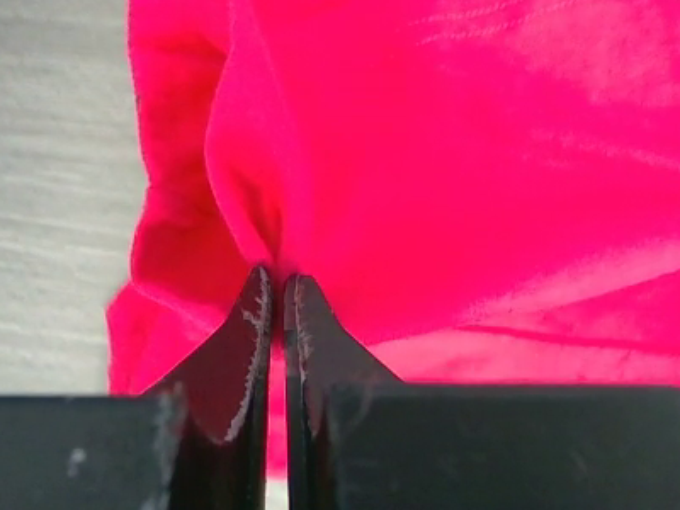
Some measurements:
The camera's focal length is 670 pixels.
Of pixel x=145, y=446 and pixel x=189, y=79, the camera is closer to pixel x=145, y=446.
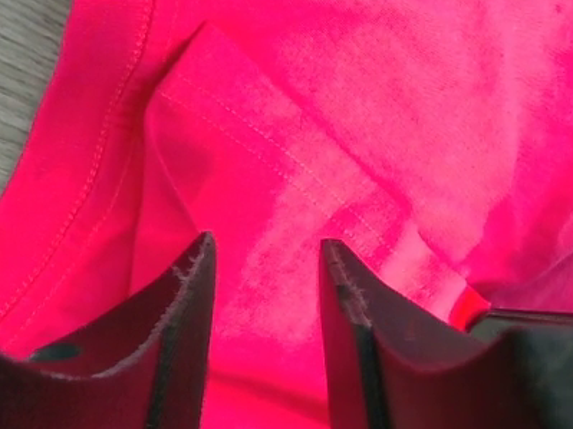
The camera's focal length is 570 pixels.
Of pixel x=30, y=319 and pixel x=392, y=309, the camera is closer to pixel x=392, y=309.
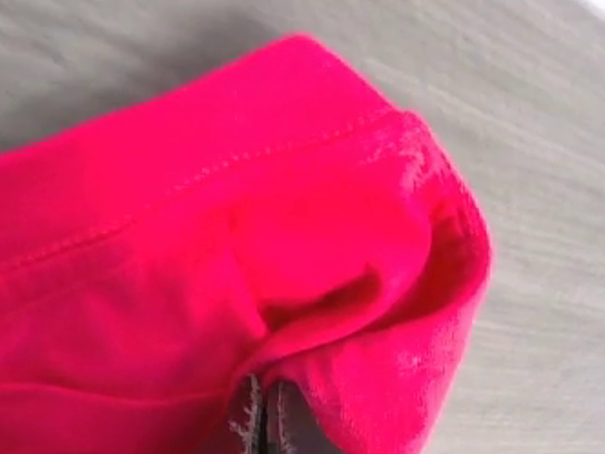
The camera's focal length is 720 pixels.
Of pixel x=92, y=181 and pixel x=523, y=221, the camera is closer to pixel x=92, y=181.
